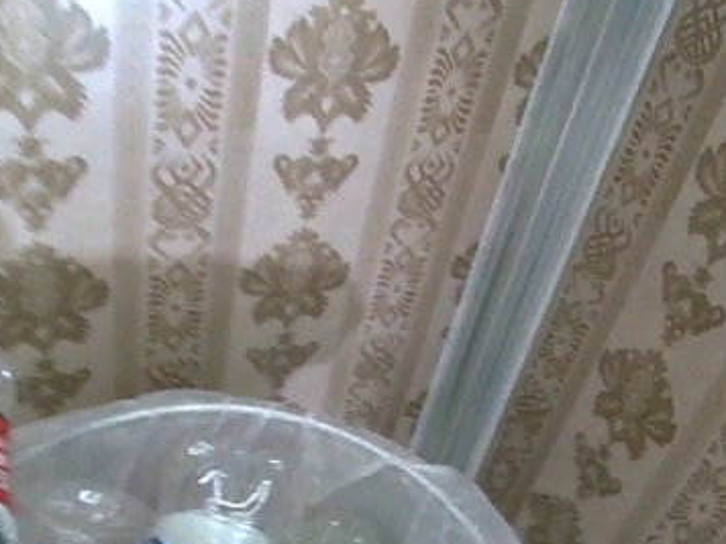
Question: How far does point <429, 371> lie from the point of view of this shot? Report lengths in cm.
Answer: around 58.2 cm

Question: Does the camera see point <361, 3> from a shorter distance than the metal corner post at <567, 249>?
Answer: yes

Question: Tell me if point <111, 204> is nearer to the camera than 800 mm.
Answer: yes

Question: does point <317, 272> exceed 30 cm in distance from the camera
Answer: yes

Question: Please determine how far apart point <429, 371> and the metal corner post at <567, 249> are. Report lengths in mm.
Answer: around 148 mm

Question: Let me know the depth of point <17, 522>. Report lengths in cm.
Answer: around 35.3 cm

